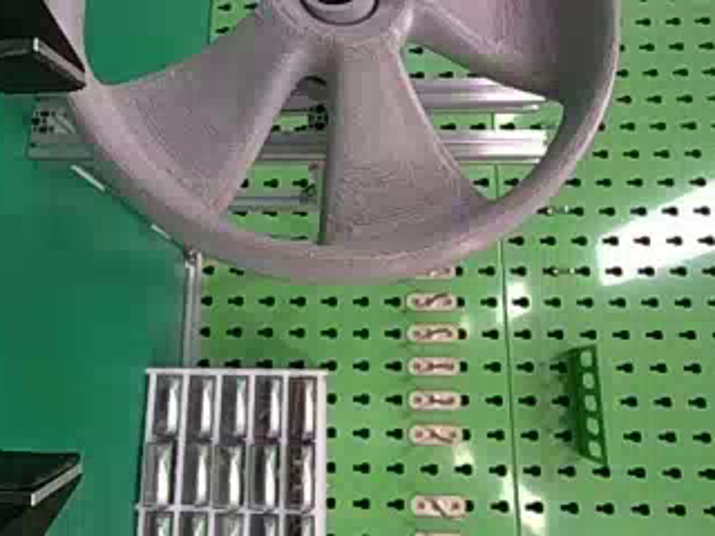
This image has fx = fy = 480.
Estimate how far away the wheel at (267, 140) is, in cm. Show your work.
Actual span ≈ 23.0 cm
Opposite edges: (90, 140), (590, 140)
Span in pixels = 590 − 90 = 500 px
Distance = focal length × actual span / span in pixels = 480 × 23.0 / 500 = 22.1 cm
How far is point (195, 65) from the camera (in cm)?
24.3
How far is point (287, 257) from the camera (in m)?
0.210
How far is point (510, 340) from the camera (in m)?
0.739
